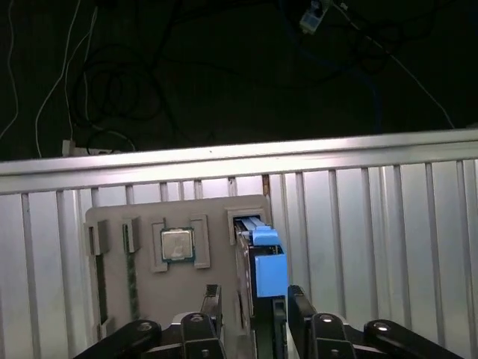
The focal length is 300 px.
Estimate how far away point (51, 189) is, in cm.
33.9
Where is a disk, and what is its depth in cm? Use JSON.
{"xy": [269, 273], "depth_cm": 18.7}
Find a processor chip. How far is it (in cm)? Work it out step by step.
Pixel: (177, 244)
Endpoints: (176, 228), (178, 261)
Apparent size = √((178 − 176)² + (261 − 228)²) = 33 px
True size ≈ 3.6 cm
Depth = focal length × true size / apparent size = 300 × 3.6 / 33 = 32.7 cm
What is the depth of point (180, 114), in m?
1.17
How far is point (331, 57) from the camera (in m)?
1.19
